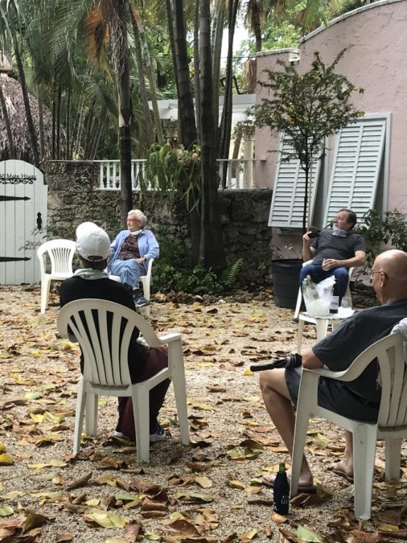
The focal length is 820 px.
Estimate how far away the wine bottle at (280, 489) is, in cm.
384.0
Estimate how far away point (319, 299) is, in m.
7.10
